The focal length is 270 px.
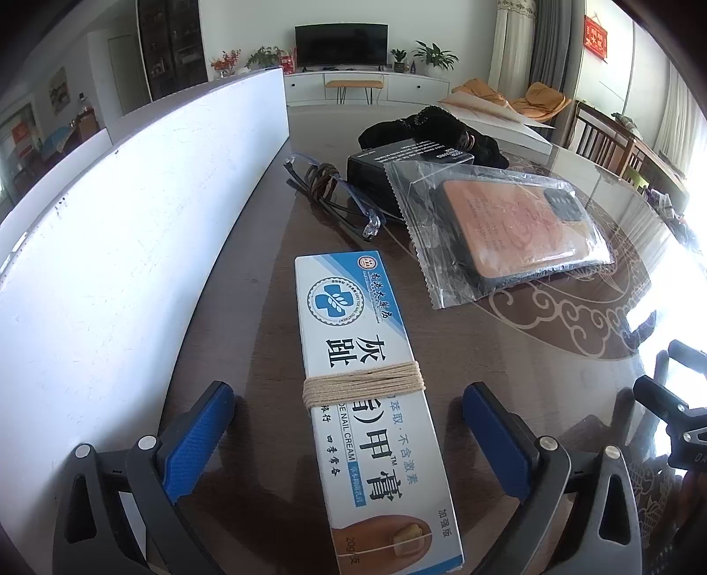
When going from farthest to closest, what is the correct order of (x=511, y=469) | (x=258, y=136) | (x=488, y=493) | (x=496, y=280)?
(x=258, y=136)
(x=496, y=280)
(x=488, y=493)
(x=511, y=469)

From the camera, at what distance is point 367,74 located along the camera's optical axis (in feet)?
6.112

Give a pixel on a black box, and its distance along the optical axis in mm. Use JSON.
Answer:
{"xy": [370, 177], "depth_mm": 177}

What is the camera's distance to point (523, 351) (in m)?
0.125

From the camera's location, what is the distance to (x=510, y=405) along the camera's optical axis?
0.109 m

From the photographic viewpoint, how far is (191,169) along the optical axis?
11.8cm

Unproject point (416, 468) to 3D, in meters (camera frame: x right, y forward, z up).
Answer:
(0.022, 0.075, -0.052)

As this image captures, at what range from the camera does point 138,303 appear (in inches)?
3.61

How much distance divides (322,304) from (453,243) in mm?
88

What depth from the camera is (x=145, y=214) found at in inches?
3.53

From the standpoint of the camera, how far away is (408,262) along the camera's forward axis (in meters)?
0.162

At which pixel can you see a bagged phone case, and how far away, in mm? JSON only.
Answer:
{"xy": [508, 234], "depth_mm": 152}

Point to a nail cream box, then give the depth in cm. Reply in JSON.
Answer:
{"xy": [367, 398], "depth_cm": 9.0}

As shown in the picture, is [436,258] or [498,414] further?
[436,258]

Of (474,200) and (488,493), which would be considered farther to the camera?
(474,200)

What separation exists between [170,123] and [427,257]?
6.04 inches

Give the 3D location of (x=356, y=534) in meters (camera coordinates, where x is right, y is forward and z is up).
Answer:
(0.003, 0.060, -0.067)

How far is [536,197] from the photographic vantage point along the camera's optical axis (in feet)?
0.555

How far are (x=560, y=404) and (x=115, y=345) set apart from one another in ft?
0.684

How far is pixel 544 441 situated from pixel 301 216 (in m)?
0.196
